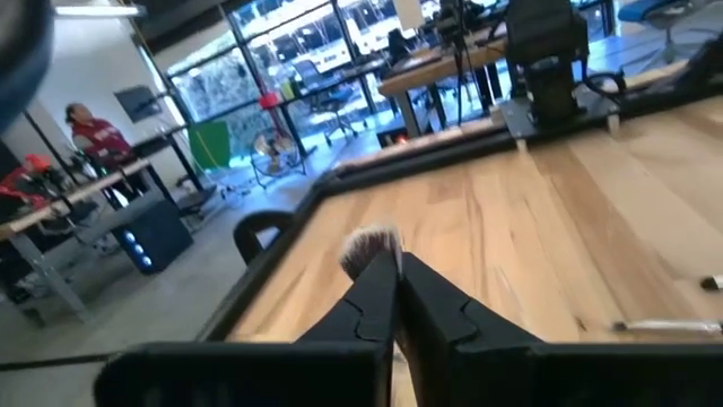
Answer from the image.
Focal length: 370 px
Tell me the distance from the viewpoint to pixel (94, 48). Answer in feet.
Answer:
12.5 feet
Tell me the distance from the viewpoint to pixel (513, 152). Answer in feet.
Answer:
1.6 feet
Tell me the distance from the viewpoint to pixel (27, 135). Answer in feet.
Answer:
10.3 feet
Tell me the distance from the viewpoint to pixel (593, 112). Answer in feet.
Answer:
1.5 feet
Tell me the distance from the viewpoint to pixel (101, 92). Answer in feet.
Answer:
12.2 feet
